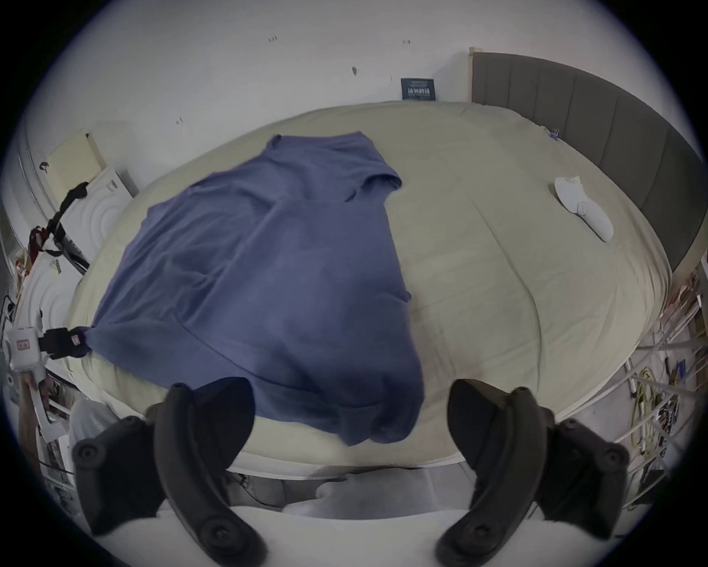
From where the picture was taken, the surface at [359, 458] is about 11 cm away.
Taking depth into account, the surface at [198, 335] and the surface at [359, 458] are 21 cm apart.
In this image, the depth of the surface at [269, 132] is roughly 59 cm.
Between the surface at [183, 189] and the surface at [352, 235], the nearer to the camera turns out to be the surface at [352, 235].
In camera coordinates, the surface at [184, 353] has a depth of 19 cm.
